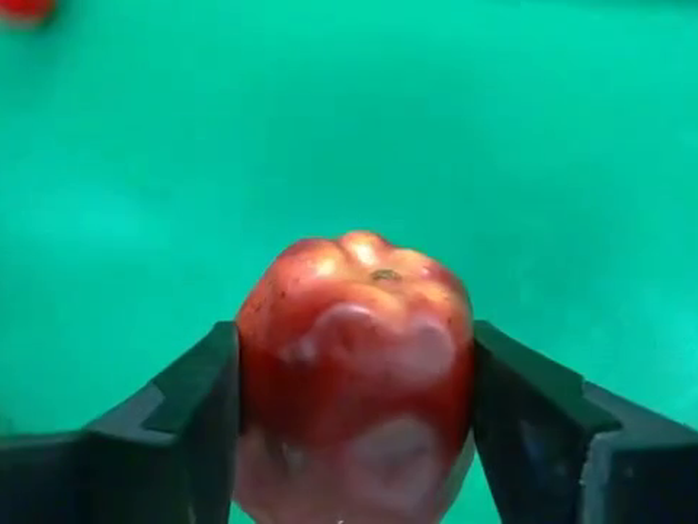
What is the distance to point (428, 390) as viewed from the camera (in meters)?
0.086

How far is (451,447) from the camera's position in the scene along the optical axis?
0.302 feet

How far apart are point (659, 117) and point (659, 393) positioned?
137mm

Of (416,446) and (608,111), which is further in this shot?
(608,111)

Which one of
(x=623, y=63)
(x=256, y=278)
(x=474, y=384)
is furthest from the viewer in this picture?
(x=256, y=278)

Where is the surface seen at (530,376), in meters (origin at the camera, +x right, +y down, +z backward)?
(0.030, 0.019, -0.079)

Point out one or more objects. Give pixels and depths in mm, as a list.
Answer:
- dark red apple (356, 370): 84 mm

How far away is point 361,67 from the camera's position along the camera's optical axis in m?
0.290

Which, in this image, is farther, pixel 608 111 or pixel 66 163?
pixel 66 163

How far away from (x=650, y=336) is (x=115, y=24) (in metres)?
0.417

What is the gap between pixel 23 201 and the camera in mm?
394

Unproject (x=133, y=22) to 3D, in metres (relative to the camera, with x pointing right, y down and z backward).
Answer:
(-0.166, -0.183, -0.350)

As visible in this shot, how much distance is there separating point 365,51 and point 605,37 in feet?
0.422

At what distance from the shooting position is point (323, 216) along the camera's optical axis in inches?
11.81

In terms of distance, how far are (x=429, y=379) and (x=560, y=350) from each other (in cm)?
19.7

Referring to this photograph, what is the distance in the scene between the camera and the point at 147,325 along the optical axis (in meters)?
0.349

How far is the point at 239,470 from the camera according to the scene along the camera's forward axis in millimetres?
94

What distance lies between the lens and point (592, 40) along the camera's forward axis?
249mm
